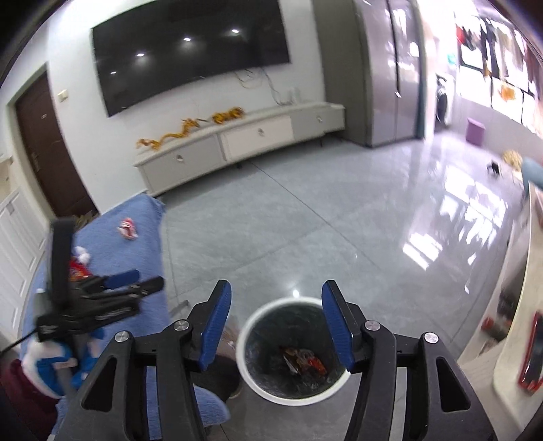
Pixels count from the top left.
**Estimate the camera's range to the spot at (213, 149). Report lengths in m. Tell me briefly.**
Close to 1.38m.

**What's the camera's distance to the spot at (218, 77)? Report lengths in m. Answer in a sentence.**
The spot at (218, 77) sits about 1.29m away.

**How far is the round white waste bin seen at (242, 343) from me, looking through this camera? Report lengths in m. Tell me briefly.**
0.40m.

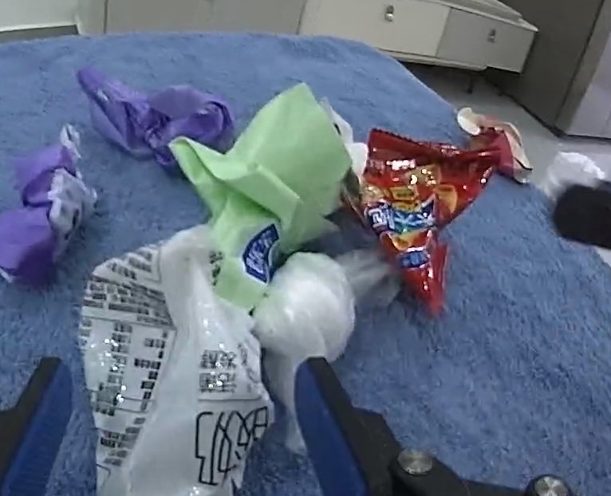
**Estimate the camera's range to the red snack bag seen at (415, 204). Report lengths in m. Tell me briefly.**
Close to 0.21m.

**What's the camera's distance to the spot at (359, 488)? Report lengths in m. Answer in a sentence.**
The spot at (359, 488) sits about 0.08m away.

**How far is the white printed plastic bag seen at (184, 419) from me, looking through this camera? Report lengths in m. Tell me briefly.**
0.11m.

